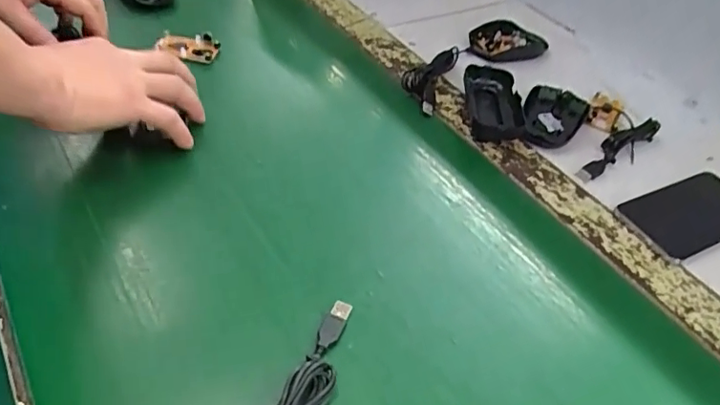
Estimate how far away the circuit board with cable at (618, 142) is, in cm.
54.2
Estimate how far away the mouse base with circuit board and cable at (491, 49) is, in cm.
62.2
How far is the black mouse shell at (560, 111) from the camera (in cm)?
56.3
